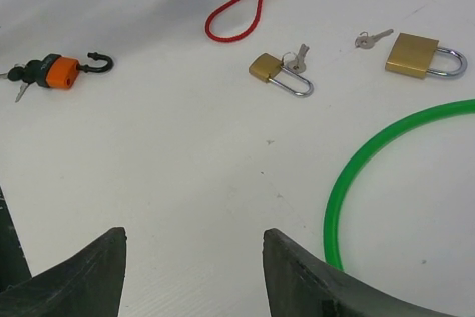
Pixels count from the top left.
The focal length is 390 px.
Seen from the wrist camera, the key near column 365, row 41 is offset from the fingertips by nineteen centimetres right.
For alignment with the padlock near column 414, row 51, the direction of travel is right.
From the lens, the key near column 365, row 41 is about forty-three centimetres away.
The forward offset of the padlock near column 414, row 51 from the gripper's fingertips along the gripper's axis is twenty-eight centimetres.
